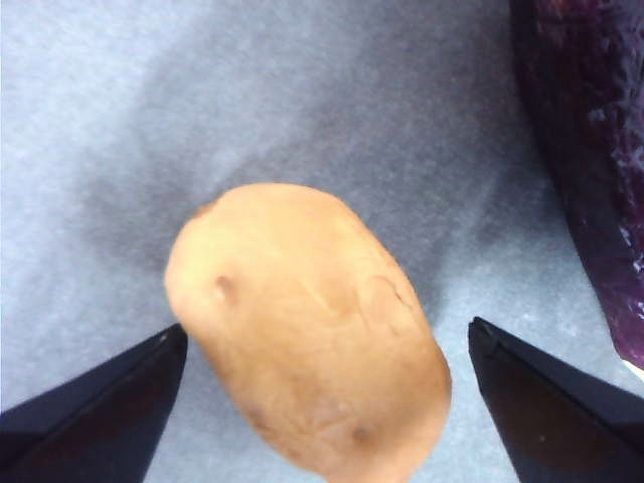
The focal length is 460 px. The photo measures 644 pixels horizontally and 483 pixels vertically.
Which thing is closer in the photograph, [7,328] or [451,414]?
[7,328]

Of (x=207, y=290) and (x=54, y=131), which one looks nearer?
(x=207, y=290)

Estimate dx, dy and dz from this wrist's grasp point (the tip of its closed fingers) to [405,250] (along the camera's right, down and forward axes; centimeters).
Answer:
(2.8, -2.4, 3.7)

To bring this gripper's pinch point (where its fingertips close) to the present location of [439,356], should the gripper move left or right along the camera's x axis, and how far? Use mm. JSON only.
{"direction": "right", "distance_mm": 30}

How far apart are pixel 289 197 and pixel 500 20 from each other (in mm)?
105

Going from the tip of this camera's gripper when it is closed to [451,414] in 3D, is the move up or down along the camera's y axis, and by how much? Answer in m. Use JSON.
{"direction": "down", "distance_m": 0.043}

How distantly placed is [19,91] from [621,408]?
172 millimetres

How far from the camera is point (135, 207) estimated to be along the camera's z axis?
0.489 ft

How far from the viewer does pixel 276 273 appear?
111 millimetres

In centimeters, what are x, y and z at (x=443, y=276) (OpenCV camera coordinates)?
(4.3, 1.3, 17.5)

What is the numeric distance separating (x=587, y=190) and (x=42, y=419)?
0.16 meters

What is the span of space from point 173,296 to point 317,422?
0.161ft

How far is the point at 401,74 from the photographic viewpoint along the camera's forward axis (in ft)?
0.52

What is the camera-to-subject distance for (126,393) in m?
0.10

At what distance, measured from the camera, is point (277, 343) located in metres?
0.11

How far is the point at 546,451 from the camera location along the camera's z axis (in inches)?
3.77

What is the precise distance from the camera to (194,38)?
14.3cm

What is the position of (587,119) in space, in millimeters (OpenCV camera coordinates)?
(78, -38, 140)

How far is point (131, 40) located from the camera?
140 millimetres

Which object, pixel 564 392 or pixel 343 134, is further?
pixel 343 134

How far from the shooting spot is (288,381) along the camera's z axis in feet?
0.37

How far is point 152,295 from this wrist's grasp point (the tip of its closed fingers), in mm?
65

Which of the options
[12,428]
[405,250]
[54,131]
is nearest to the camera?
[12,428]

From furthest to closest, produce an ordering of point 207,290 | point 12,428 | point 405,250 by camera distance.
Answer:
point 405,250 > point 207,290 > point 12,428

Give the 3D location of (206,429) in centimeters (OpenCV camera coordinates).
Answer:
(-4.5, 6.8, 16.7)

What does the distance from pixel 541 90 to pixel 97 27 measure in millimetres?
138

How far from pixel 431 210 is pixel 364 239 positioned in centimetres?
5.8
